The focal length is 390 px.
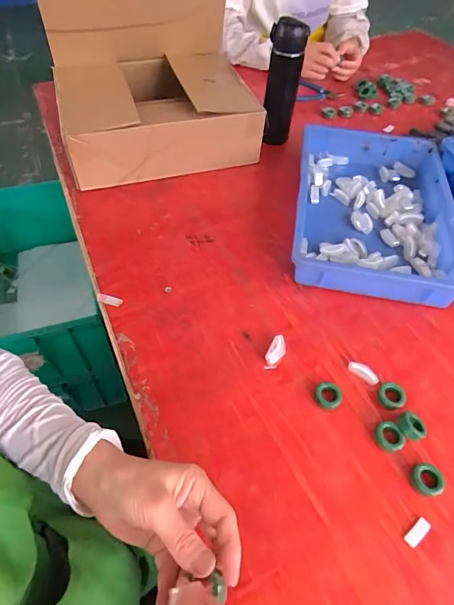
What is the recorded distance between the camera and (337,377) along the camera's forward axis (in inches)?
19.12

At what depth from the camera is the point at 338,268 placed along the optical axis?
525 millimetres

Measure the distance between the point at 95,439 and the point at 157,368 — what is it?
0.515 ft

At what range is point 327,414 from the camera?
1.508ft

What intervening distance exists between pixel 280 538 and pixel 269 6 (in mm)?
1258

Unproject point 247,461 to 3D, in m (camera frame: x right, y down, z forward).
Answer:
(0.022, 0.170, 0.426)

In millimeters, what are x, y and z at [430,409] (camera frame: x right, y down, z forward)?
(236, 125, 465)

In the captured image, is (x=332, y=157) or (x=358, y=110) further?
(x=358, y=110)

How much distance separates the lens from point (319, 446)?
437mm

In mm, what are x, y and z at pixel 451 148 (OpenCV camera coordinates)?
(389, -269, 677)

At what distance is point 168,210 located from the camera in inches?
25.91

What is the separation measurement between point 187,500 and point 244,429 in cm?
13.9

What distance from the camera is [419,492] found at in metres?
0.416

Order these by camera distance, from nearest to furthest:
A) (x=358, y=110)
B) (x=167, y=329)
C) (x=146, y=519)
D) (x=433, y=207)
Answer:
(x=146, y=519), (x=167, y=329), (x=433, y=207), (x=358, y=110)

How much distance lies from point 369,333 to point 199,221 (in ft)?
1.047

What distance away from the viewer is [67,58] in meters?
0.727

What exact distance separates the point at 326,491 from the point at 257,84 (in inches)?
38.16

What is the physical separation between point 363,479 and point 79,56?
842 millimetres

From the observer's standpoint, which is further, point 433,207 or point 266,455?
point 433,207

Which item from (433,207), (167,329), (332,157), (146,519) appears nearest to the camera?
(146,519)

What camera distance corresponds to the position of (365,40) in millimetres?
1042

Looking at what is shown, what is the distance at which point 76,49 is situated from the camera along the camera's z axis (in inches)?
28.14

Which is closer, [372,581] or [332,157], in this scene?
[372,581]
